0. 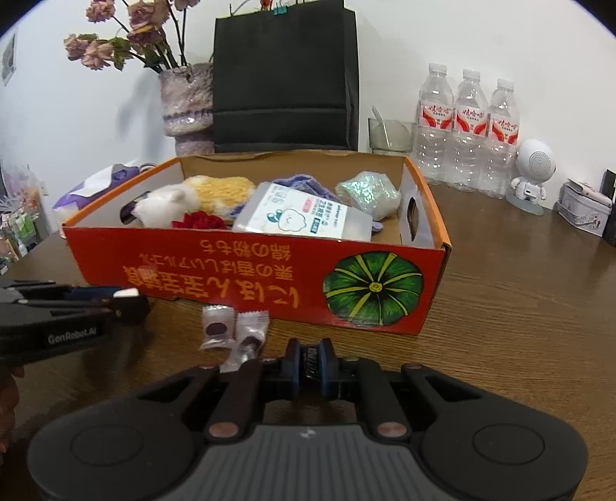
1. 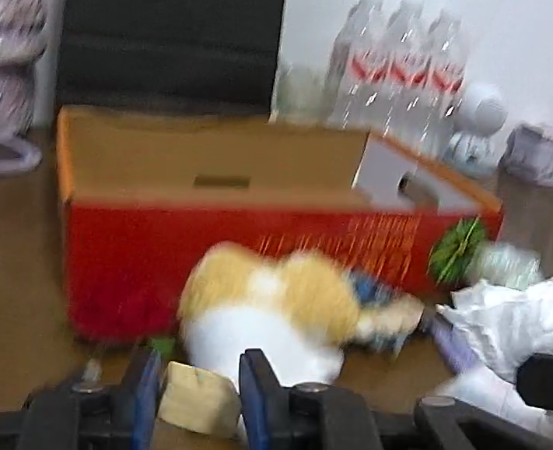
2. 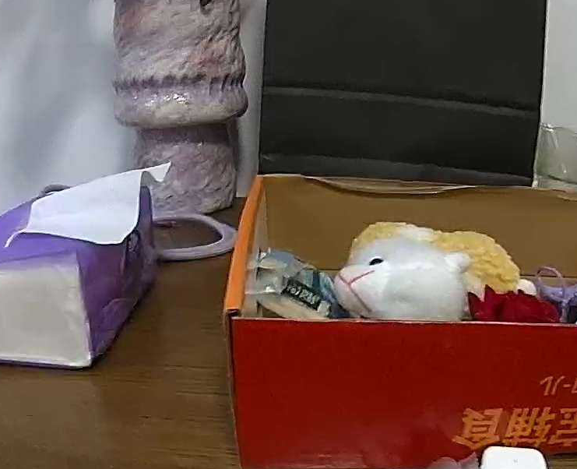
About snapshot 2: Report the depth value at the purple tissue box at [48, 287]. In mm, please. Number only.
280
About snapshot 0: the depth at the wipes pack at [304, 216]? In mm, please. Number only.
177
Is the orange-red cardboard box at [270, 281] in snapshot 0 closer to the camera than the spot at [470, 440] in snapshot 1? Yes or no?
No
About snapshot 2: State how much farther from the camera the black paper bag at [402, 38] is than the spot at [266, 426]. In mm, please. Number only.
289
